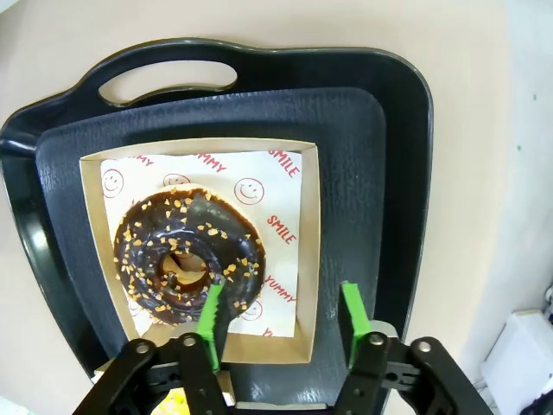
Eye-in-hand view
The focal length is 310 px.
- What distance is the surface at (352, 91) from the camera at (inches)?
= 6.5
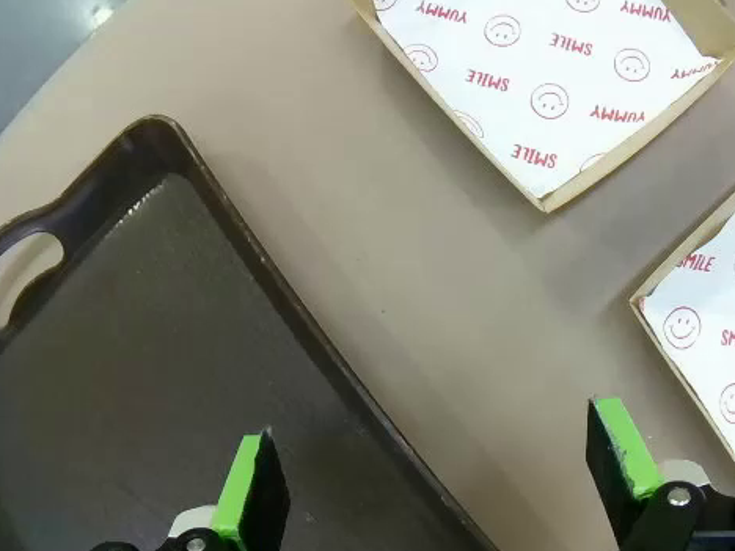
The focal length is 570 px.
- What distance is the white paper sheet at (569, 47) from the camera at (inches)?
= 9.5
